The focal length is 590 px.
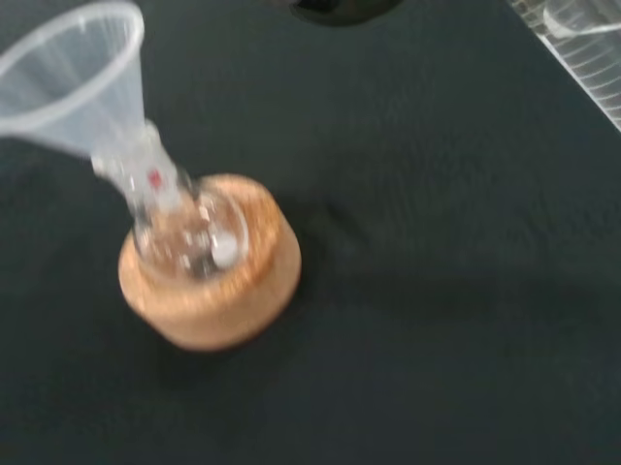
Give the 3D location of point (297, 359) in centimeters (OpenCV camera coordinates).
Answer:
(-0.7, 5.3, 24.9)

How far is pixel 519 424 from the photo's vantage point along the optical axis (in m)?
0.208

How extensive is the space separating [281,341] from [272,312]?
1.4cm

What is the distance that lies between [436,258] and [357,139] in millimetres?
89

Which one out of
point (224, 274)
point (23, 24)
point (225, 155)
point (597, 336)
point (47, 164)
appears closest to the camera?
point (597, 336)

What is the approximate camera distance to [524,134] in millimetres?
283

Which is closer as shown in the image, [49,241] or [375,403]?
[375,403]

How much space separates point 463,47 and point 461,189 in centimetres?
10.3

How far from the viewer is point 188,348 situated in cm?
26.8

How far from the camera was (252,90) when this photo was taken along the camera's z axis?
36.9 cm

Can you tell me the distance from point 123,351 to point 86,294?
4.7 centimetres

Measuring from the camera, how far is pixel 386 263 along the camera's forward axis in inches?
10.38

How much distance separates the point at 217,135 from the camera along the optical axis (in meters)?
0.354

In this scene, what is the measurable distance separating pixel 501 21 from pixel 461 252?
15.7cm

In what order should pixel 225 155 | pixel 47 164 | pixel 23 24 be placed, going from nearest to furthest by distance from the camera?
pixel 225 155 → pixel 47 164 → pixel 23 24

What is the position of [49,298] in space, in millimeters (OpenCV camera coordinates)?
(-139, 35, 314)

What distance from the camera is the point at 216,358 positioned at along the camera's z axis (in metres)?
0.261

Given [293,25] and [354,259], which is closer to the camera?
[354,259]

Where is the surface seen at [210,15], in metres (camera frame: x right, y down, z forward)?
(-0.076, -0.161, 0.440)

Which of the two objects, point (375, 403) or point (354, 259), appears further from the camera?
point (354, 259)

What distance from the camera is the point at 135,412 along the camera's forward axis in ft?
0.843

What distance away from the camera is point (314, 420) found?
0.231 metres

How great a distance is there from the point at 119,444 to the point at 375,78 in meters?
0.230
